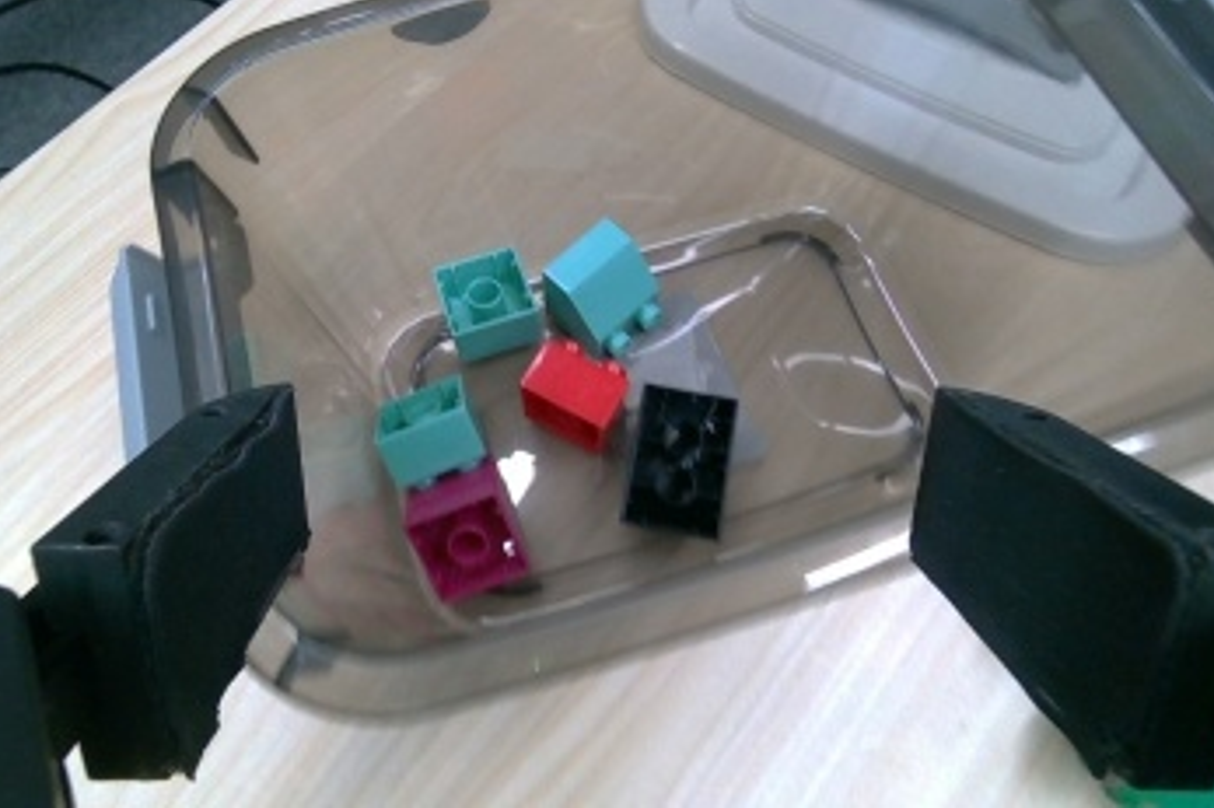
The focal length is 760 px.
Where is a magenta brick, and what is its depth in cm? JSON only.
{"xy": [463, 512], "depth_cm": 24.3}
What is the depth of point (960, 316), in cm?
28.9
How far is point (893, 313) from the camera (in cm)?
29.1
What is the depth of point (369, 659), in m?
0.13
